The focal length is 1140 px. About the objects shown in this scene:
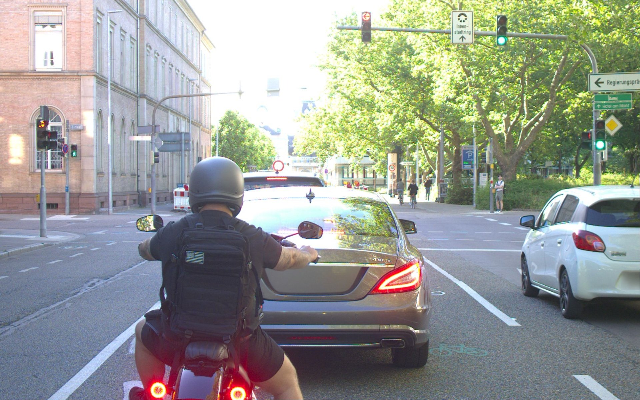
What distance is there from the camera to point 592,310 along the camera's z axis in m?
11.8

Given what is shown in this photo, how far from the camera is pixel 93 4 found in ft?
159

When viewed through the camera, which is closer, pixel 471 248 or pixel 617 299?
pixel 617 299

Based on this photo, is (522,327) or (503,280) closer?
(522,327)

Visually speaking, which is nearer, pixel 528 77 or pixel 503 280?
pixel 503 280

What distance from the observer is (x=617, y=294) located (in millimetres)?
11595

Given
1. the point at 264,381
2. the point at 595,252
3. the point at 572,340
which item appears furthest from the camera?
the point at 595,252

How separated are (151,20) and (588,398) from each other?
180 feet

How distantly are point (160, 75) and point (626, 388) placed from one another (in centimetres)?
5679

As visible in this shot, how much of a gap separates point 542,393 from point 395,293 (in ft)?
4.30

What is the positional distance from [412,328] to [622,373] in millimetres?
2108

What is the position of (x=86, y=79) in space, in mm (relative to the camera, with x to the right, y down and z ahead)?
(-9825, -4901, 48468)

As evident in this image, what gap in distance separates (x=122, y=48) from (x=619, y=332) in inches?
1768

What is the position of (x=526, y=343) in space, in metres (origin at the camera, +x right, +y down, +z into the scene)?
(1.95, 1.37, 10.70)

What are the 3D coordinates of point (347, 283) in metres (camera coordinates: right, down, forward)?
(0.21, 0.62, 8.12)

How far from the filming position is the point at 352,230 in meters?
8.91

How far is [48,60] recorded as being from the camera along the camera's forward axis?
4871 cm

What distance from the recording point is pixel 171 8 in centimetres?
6795

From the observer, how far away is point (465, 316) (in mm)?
12745

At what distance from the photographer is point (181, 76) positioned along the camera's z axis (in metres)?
73.2

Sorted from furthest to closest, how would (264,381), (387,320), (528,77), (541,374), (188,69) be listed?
(188,69) → (528,77) → (541,374) → (387,320) → (264,381)

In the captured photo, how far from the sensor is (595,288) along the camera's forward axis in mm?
11625

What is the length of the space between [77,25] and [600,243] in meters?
39.8
